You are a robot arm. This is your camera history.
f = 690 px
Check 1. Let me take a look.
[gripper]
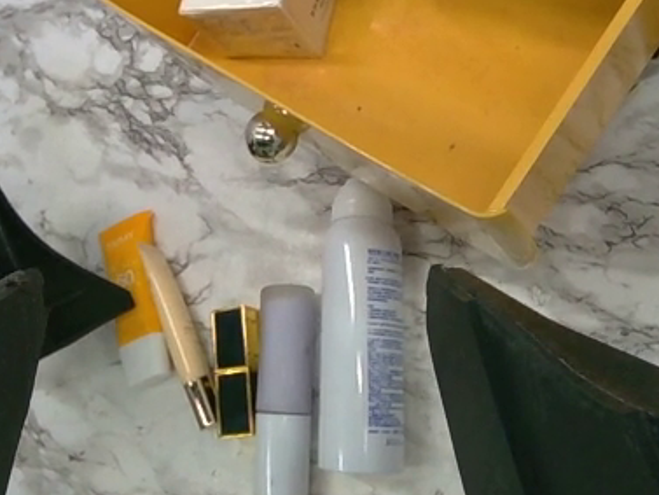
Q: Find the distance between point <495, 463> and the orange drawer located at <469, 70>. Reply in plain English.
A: The distance of point <495, 463> from the orange drawer located at <469, 70> is about 22.1 centimetres.
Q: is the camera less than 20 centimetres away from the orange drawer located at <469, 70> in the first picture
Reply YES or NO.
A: NO.
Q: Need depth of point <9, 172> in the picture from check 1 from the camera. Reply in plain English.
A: Point <9, 172> in the picture from check 1 has a depth from the camera of 54.1 centimetres.
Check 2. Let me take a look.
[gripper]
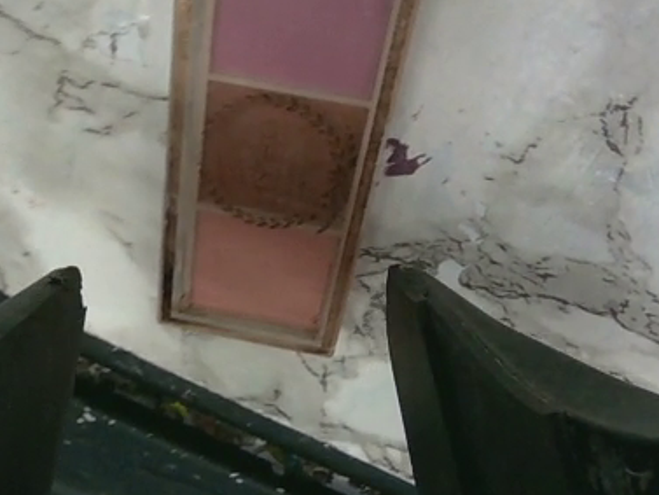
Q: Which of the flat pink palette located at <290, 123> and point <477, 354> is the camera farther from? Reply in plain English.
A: Between point <477, 354> and the flat pink palette located at <290, 123>, the one that lies farther from the camera is the flat pink palette located at <290, 123>.
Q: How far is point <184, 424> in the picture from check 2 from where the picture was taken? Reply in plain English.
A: The camera depth at point <184, 424> in the picture from check 2 is 21.9 centimetres.
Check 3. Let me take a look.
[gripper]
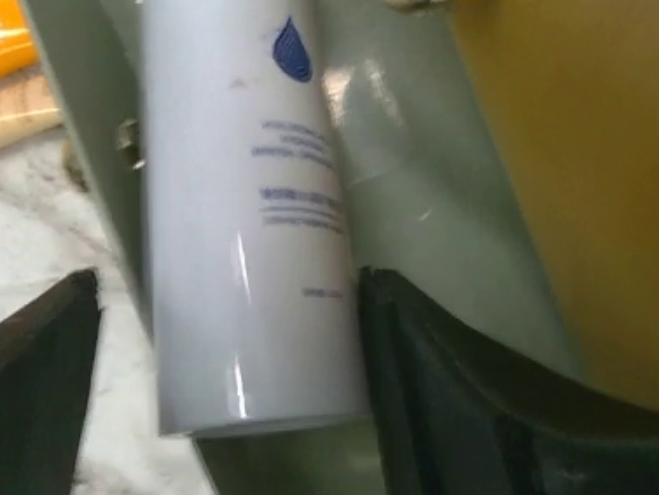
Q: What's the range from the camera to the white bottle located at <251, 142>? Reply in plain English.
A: Looking through the camera, the white bottle located at <251, 142> is about 14.3 centimetres away.
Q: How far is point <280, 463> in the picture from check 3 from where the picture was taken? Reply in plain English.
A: Point <280, 463> in the picture from check 3 lies at roughly 17.5 centimetres from the camera.
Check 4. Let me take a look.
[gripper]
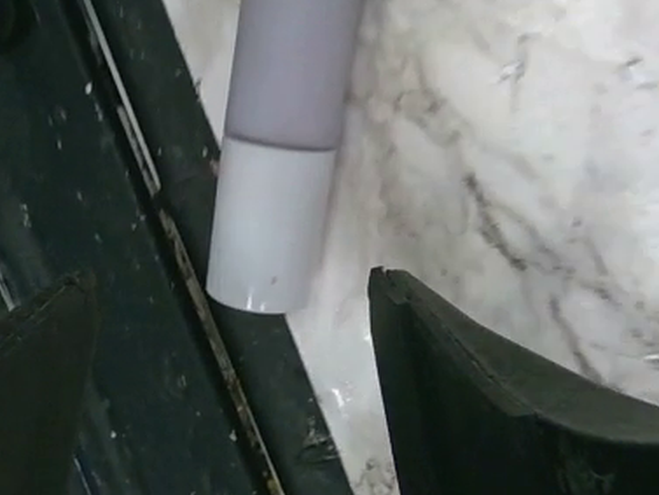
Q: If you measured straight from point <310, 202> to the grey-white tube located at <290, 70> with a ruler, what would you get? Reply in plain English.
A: The real-world distance between point <310, 202> and the grey-white tube located at <290, 70> is approximately 3.7 centimetres.
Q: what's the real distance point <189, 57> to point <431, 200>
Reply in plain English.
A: From point <189, 57> to point <431, 200> it is 8.4 centimetres.
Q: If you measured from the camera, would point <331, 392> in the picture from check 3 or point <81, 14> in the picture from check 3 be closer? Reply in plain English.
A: Out of point <331, 392> in the picture from check 3 and point <81, 14> in the picture from check 3, closest to the camera is point <331, 392> in the picture from check 3.
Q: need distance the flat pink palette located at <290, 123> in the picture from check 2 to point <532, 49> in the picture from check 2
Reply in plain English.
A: The distance from the flat pink palette located at <290, 123> in the picture from check 2 to point <532, 49> in the picture from check 2 is 5.1 centimetres.
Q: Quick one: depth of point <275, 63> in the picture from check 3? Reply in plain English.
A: The estimated depth of point <275, 63> in the picture from check 3 from the camera is 15.1 centimetres.
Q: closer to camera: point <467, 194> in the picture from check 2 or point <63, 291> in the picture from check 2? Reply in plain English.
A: Between point <63, 291> in the picture from check 2 and point <467, 194> in the picture from check 2, the nearer to the camera turns out to be point <63, 291> in the picture from check 2.
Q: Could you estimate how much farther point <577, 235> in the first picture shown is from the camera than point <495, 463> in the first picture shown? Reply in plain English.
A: The difference in camera distance, point <577, 235> in the first picture shown minus point <495, 463> in the first picture shown, is 25.3 centimetres.
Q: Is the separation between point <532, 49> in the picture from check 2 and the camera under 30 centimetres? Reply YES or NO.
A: YES.
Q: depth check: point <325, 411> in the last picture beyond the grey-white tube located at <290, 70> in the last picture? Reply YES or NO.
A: YES.
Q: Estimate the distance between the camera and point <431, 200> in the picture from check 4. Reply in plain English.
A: The distance between the camera and point <431, 200> in the picture from check 4 comes out to 19.8 centimetres.
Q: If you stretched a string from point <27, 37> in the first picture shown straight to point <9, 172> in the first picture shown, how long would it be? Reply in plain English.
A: The real-world distance between point <27, 37> in the first picture shown and point <9, 172> in the first picture shown is approximately 12.6 centimetres.
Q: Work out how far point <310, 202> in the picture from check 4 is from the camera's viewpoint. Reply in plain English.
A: In camera coordinates, point <310, 202> in the picture from check 4 has a depth of 19.2 centimetres.
